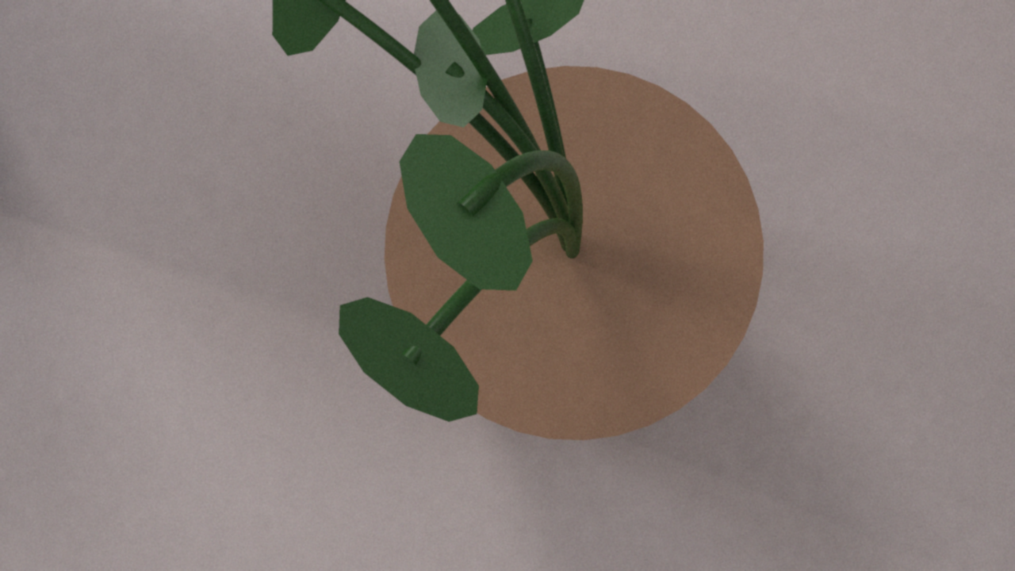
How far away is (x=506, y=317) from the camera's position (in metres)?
0.53

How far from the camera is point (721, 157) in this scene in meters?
0.54

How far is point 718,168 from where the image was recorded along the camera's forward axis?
21.12 inches

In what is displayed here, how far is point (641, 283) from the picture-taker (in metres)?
0.53

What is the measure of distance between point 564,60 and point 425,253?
0.15m

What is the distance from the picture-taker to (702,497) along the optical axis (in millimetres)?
629

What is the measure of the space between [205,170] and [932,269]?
279 millimetres

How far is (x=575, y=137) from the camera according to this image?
538mm

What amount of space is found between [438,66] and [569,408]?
13.7 cm

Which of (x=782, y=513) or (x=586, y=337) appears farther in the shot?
(x=782, y=513)

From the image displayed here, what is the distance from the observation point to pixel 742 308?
0.53 metres

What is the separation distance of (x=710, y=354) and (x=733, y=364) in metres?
0.11

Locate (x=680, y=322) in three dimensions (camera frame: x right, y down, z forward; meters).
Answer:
(0.054, 0.012, 0.530)

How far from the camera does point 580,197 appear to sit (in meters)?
0.42

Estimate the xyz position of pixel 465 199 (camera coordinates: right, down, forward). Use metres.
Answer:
(-0.008, -0.016, 0.309)

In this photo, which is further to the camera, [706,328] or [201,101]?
[201,101]

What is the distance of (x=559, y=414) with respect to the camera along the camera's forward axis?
0.53m

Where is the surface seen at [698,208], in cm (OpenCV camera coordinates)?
(6.0, -2.4, 53.5)

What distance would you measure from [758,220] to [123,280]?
0.25 metres

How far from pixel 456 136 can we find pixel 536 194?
0.07 meters

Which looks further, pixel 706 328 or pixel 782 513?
pixel 782 513
